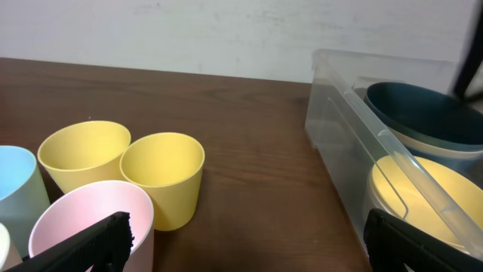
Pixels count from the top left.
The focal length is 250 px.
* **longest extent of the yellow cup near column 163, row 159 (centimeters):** 9.5
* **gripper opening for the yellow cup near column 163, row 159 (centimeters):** 6.3
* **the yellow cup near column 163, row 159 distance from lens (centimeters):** 27.4
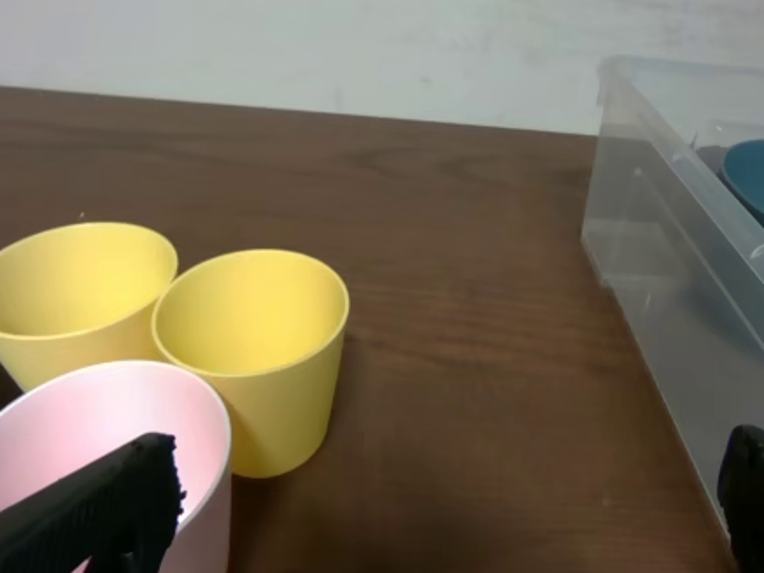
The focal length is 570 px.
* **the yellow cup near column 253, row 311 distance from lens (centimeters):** 27.4
